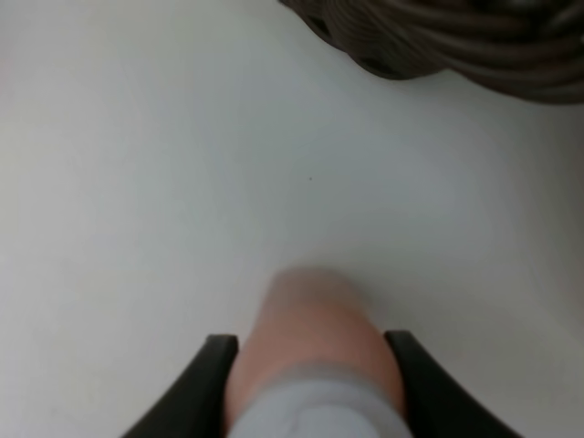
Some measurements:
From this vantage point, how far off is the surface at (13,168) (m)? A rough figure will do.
That's 0.17 metres.
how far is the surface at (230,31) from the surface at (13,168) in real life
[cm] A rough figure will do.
Close to 8 centimetres.
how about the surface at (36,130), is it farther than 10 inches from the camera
No
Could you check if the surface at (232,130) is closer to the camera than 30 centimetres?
Yes
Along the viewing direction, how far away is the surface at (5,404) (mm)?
About 174 millimetres.
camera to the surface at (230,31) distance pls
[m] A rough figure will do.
Close to 0.18 metres.
